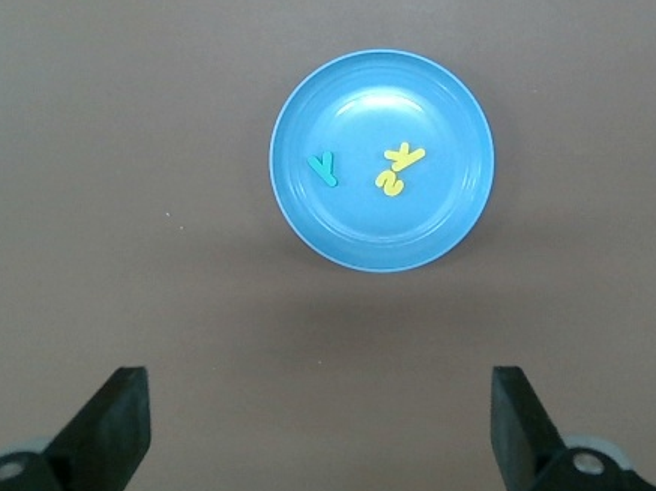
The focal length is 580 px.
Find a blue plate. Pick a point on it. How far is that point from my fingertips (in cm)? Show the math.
Where the fingertips would meet: at (322, 379), depth ≈ 16.4 cm
Blue plate: at (382, 152), depth ≈ 53.0 cm
Forward = object depth − fingertip depth = 53.0 − 16.4 = 36.6 cm
Right of the fingertips ≈ 3.1 cm
Down from the fingertips ≈ -6.9 cm
Total distance = √(forward² + right² + down²) = √(36.6² + 3.1² + (-6.9)²) = 37.4 cm
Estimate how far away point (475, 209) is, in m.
0.514
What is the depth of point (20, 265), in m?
0.562
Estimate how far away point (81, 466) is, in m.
0.114
